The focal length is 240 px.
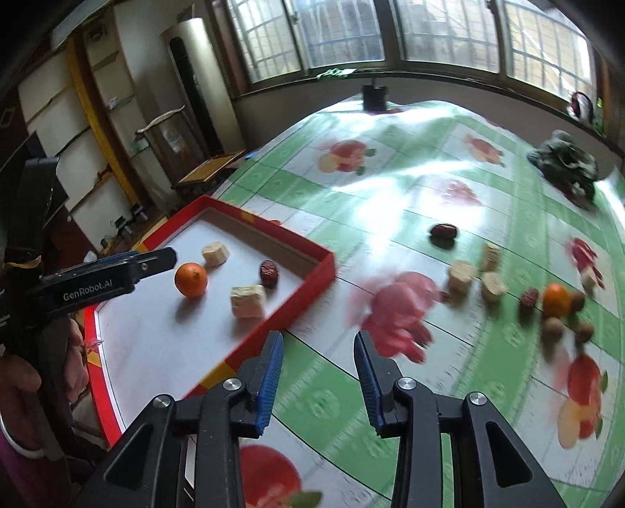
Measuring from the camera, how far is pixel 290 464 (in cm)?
12.6

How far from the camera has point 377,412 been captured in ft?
0.23

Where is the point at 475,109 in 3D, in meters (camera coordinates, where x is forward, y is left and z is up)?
(0.760, -0.786, 0.823)

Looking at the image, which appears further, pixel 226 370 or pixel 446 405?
pixel 226 370

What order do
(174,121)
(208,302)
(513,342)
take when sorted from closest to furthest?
(513,342)
(208,302)
(174,121)

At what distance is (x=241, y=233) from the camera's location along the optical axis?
289 millimetres

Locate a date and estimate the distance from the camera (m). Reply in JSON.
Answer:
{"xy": [269, 272], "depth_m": 0.214}

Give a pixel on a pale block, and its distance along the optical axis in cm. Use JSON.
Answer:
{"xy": [248, 301], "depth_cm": 18.7}

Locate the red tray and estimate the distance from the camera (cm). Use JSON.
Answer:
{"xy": [308, 281], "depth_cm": 18.7}

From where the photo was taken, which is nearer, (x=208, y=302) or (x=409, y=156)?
(x=208, y=302)

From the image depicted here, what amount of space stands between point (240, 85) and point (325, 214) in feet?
6.62

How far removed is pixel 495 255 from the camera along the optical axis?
173 millimetres

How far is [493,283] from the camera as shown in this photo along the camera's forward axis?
165 mm

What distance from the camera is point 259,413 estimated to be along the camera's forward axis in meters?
0.07

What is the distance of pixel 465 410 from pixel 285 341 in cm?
14.9

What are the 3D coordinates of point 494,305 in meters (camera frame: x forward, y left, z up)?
(0.167, -0.156, -0.024)

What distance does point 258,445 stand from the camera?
5.41 inches

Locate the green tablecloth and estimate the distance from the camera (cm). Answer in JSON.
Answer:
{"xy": [325, 391], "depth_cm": 15.7}

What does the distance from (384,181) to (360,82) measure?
1211 mm

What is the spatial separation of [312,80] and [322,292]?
156.1cm

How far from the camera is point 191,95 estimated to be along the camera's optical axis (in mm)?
1225
